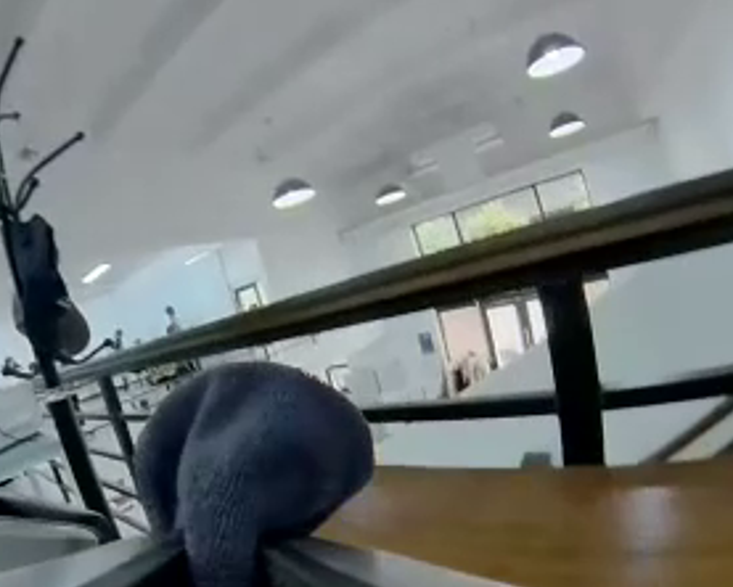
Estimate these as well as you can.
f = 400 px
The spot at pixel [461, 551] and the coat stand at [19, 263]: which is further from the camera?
the coat stand at [19, 263]
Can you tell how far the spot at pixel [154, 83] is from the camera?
407.9 cm
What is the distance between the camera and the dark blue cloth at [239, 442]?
9.2 cm
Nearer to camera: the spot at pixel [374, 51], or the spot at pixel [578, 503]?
the spot at pixel [578, 503]
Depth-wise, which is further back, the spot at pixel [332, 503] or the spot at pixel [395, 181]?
the spot at pixel [395, 181]
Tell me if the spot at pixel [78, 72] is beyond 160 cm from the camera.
yes
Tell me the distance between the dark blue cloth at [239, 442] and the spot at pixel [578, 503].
46.7 cm
